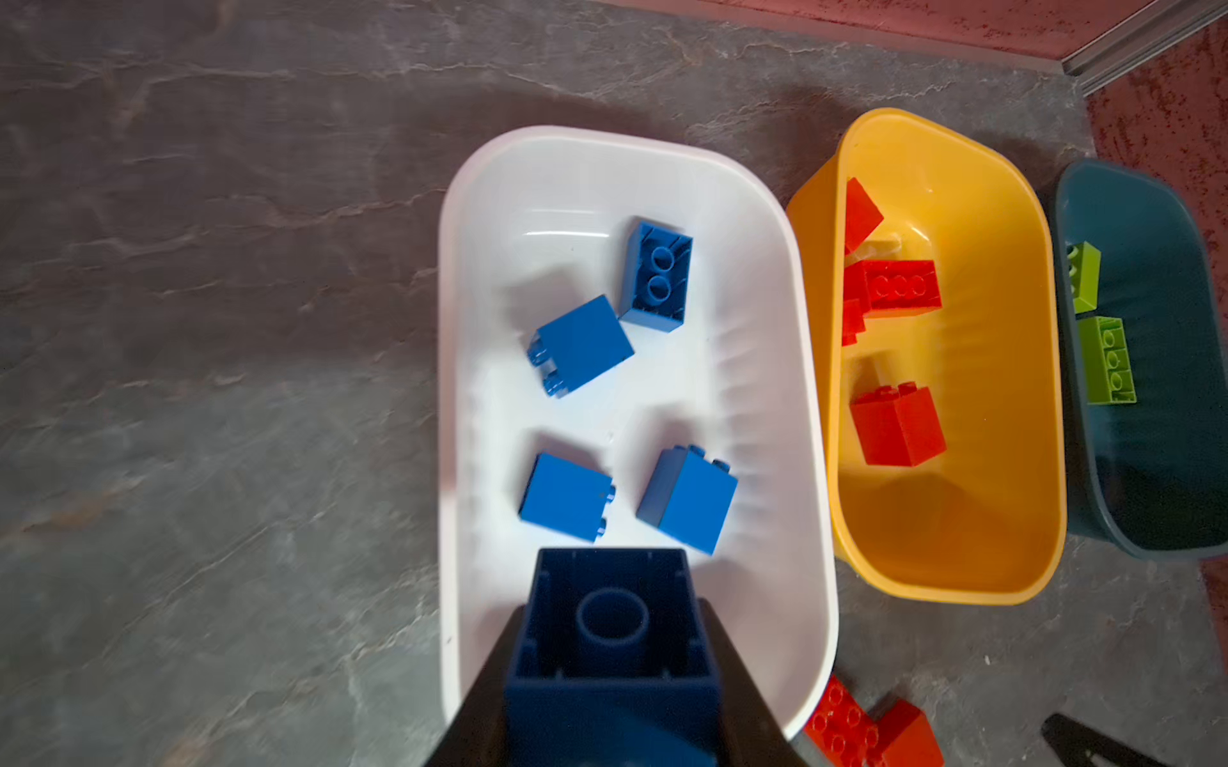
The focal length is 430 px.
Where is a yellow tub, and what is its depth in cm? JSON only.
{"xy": [948, 531], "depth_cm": 27.7}
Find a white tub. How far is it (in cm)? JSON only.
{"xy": [547, 198], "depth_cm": 21.5}
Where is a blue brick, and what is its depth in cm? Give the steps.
Pixel: (688, 496)
Edges: (650, 478), (727, 510)
Apparent span = √((727 - 650)² + (510 - 478)²) = 83 px
True span ≈ 4.1 cm
Depth = focal length × true span / apparent span = 430 × 4.1 / 83 = 21.2 cm
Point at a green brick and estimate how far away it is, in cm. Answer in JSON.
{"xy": [1102, 333], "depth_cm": 34.0}
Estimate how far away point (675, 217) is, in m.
0.234
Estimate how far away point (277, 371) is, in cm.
19.8
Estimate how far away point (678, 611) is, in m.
0.087
